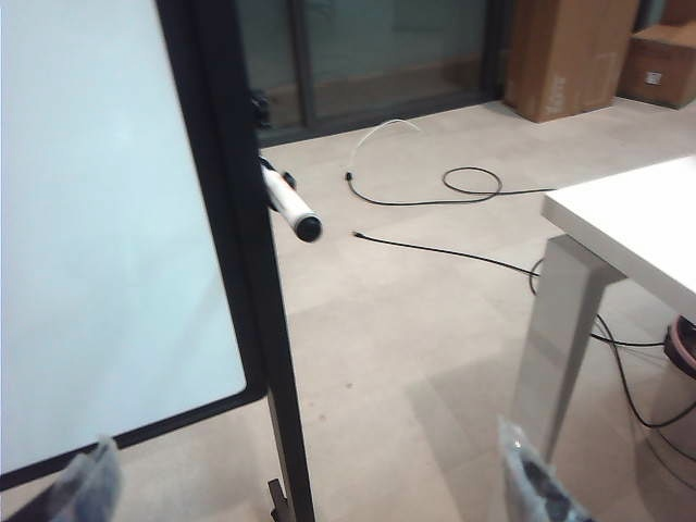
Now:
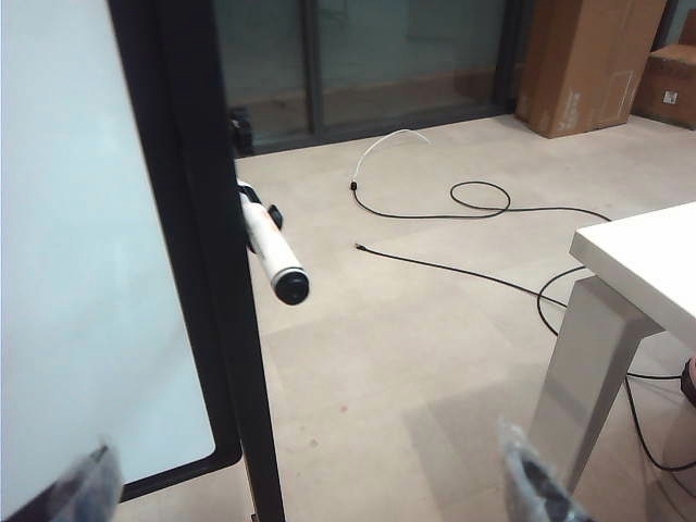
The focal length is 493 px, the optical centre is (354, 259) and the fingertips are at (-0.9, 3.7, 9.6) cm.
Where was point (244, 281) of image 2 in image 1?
[267, 233]
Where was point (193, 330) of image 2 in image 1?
[227, 276]
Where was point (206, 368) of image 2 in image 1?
[238, 311]
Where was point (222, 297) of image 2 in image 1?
[250, 247]
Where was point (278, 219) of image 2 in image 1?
[292, 182]
